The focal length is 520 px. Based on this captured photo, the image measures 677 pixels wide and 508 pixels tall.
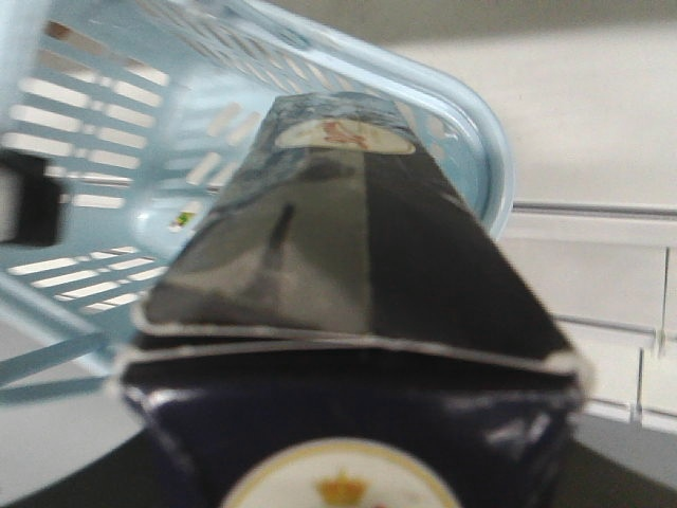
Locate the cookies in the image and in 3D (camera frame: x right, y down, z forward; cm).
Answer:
[339, 275], at (0.0, 0.6, 7.2)

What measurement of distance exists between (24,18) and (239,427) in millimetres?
165

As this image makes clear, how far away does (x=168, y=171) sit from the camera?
42.0 centimetres

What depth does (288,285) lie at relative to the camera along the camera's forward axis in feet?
0.23

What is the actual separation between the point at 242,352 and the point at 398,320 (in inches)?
0.85

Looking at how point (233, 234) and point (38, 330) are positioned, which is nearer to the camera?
point (233, 234)

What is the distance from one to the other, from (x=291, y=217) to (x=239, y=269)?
1.6cm

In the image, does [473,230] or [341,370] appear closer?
[341,370]

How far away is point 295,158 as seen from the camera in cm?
11.8

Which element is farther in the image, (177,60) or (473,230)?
(177,60)

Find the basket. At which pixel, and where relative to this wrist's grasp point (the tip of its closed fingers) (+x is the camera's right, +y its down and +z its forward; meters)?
[476, 138], offset (0.058, -0.072, 0.105)

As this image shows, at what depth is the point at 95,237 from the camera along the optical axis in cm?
38.6

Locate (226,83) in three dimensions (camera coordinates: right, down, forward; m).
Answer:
(-0.087, -0.117, 0.404)

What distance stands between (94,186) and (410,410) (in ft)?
1.24

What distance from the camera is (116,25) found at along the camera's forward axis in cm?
34.2

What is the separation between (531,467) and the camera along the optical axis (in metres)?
0.07

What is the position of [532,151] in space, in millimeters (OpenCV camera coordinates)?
(135, -59, 371)

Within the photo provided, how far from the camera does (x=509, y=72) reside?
402 mm

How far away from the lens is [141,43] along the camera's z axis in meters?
0.36
